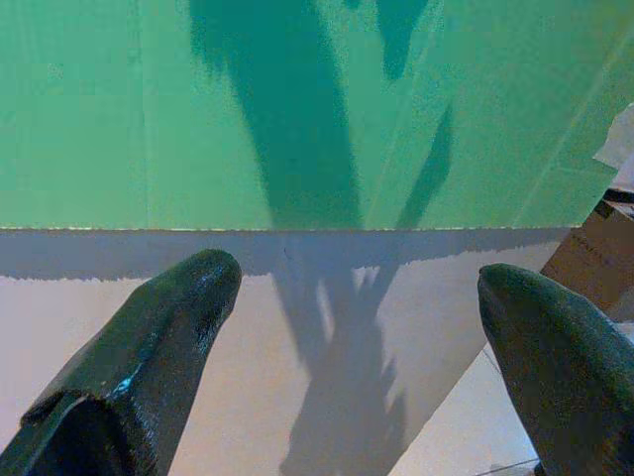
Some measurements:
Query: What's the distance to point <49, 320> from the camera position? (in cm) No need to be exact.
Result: Around 23 centimetres.
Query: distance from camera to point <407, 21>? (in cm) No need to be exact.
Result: I'd say 17 centimetres.
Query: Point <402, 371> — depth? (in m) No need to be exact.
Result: 0.41 metres from the camera.
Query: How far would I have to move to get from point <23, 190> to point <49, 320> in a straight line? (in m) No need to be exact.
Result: 0.09 metres
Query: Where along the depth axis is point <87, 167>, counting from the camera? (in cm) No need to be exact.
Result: It's roughly 17 centimetres from the lens.
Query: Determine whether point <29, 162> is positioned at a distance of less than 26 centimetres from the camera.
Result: Yes.
